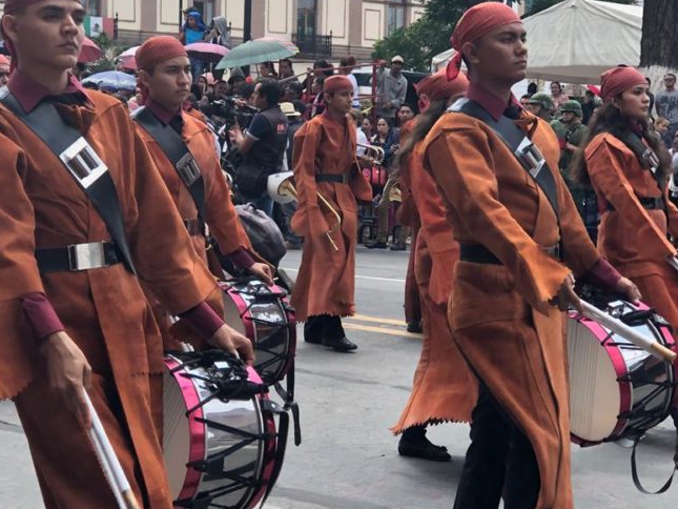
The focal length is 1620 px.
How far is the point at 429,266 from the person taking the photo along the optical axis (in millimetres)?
8326

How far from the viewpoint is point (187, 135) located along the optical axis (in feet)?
25.0

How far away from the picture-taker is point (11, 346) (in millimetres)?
3818

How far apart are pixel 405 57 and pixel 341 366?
44.3 meters

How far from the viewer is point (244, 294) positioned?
699 centimetres

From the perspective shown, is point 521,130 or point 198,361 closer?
point 198,361

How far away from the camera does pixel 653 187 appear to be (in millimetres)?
8117

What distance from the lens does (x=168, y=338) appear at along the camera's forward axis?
469 centimetres

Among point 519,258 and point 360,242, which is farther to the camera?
point 360,242

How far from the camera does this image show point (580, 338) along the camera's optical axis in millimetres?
5683

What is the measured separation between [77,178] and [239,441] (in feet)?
2.60

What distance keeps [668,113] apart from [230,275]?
510 inches

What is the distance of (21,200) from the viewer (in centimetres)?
387

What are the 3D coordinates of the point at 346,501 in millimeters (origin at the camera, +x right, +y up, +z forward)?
(31, -1028, 6764)

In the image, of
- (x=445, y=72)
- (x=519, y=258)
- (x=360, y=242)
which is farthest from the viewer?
(x=360, y=242)

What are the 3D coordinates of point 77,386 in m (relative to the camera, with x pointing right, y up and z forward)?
(-0.60, -0.30, 3.71)

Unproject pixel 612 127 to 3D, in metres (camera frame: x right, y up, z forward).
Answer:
(1.32, 0.61, 7.94)

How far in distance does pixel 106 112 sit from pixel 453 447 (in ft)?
13.8

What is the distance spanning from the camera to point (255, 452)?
13.7 ft

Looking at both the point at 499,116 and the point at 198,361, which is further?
the point at 499,116

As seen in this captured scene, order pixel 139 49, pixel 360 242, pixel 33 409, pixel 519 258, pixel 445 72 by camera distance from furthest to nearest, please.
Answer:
pixel 360 242
pixel 139 49
pixel 445 72
pixel 519 258
pixel 33 409

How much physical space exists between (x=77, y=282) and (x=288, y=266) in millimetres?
12550

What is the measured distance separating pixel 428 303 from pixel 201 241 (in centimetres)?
118
